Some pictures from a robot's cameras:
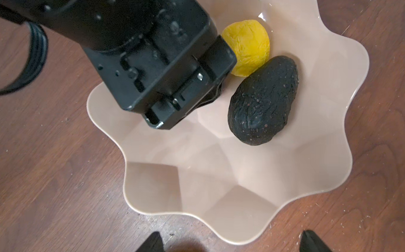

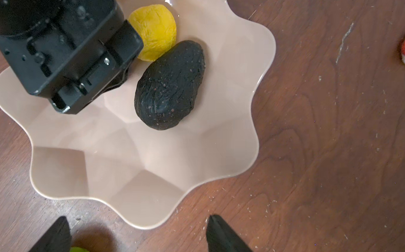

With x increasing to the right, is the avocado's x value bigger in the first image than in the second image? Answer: Yes.
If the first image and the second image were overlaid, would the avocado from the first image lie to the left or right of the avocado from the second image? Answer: Right.
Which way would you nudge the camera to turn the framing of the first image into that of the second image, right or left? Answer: Right.
